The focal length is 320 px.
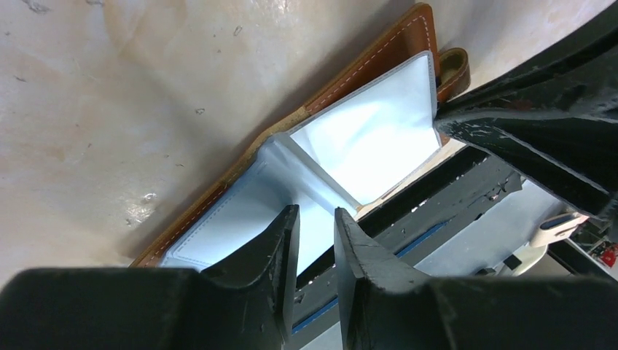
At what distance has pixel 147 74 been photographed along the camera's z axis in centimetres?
9.0

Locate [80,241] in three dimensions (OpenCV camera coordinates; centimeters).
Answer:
(-8.5, 2.4, 11.4)

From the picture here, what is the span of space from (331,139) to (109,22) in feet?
0.285

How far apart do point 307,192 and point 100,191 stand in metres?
0.082

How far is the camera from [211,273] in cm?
7.4

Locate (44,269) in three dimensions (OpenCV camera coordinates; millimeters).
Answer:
(-29, 10, 34)

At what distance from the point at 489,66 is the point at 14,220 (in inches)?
8.80

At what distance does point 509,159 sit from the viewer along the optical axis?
0.147 metres

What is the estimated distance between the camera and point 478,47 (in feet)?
0.532

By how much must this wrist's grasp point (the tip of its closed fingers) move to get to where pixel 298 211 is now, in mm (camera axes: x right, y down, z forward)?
(-7, -3, -5)

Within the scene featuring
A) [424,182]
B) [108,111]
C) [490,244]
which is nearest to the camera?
[108,111]

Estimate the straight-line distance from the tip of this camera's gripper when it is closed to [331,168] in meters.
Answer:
0.024

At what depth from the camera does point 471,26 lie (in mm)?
148

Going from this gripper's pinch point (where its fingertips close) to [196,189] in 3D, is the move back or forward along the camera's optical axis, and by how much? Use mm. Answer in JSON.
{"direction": "back", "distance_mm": 23}

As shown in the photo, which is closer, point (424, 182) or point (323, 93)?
point (323, 93)

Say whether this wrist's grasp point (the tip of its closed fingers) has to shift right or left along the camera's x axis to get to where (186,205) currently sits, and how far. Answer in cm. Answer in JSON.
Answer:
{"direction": "left", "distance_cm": 5.2}

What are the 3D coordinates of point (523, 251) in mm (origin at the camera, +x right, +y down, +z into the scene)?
(469, 170, 698)

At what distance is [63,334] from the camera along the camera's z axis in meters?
0.029

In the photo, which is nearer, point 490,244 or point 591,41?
point 591,41

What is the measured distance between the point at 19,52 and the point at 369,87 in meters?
0.106

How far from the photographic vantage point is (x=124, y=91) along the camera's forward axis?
0.089 metres

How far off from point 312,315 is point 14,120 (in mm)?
261

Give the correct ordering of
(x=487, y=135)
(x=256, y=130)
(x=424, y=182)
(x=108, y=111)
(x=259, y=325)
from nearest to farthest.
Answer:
(x=259, y=325) < (x=108, y=111) < (x=256, y=130) < (x=487, y=135) < (x=424, y=182)

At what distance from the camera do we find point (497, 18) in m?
0.155

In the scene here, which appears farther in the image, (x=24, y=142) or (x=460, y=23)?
(x=460, y=23)

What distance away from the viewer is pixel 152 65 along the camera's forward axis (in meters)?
0.089

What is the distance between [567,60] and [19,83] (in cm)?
15.8
